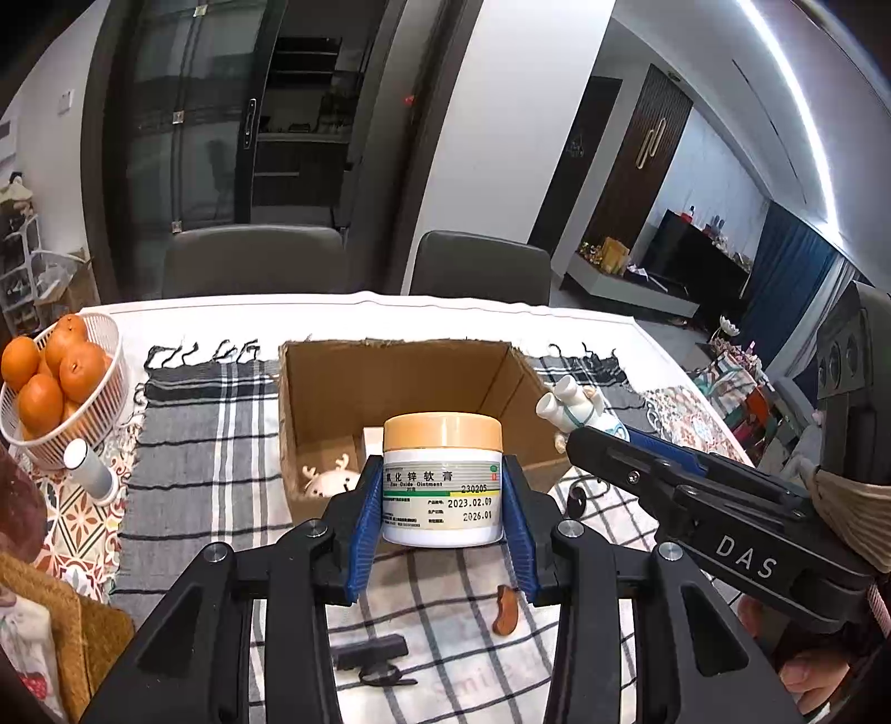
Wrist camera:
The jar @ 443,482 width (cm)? 3.6 cm
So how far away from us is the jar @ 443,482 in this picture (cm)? 9.2 cm
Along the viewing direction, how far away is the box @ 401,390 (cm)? 35.4 cm
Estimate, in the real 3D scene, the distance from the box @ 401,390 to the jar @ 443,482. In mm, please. 266 mm
